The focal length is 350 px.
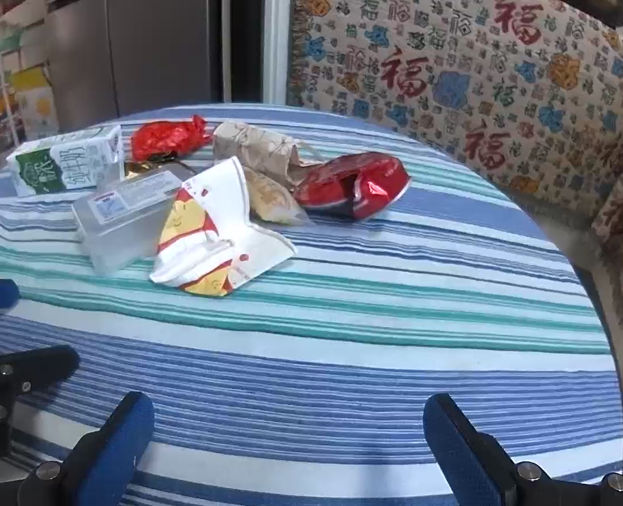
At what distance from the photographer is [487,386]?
15.6 centimetres

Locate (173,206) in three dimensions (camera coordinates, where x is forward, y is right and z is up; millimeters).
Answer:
(191, -77, 28)

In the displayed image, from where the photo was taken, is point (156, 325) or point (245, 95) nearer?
point (156, 325)

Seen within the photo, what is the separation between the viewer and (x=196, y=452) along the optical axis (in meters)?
0.128

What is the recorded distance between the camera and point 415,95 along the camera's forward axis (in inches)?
30.34

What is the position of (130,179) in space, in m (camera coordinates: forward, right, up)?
(0.221, -0.124, 0.054)

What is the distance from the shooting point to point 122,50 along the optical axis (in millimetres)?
853

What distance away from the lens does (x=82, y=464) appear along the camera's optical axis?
6.2cm

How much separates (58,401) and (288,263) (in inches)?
5.86

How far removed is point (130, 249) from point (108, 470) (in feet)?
0.505

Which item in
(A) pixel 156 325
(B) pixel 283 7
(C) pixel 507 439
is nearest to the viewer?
(C) pixel 507 439

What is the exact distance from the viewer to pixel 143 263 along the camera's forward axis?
0.205 metres

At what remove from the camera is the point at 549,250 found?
262mm

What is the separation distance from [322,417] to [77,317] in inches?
5.72

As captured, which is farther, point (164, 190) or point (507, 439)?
point (164, 190)

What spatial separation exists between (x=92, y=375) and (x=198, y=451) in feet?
0.226

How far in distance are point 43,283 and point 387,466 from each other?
0.228 metres

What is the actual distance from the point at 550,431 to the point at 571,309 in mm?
109

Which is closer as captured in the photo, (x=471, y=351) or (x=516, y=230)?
(x=471, y=351)

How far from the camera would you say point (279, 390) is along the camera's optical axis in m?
0.155

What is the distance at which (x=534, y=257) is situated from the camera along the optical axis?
0.813 ft

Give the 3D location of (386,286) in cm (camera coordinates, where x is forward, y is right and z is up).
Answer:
(20.1, 4.3, -1.9)

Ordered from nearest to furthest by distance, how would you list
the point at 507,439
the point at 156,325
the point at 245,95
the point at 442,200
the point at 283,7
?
the point at 507,439 < the point at 156,325 < the point at 442,200 < the point at 283,7 < the point at 245,95
